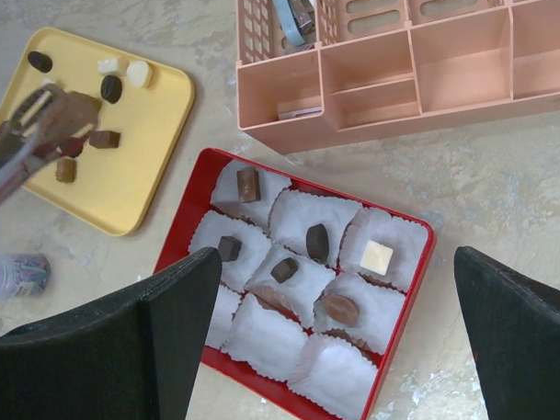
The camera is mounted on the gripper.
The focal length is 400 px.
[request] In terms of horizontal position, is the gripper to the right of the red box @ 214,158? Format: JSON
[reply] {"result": true}
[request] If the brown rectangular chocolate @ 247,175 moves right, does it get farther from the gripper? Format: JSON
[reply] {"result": false}
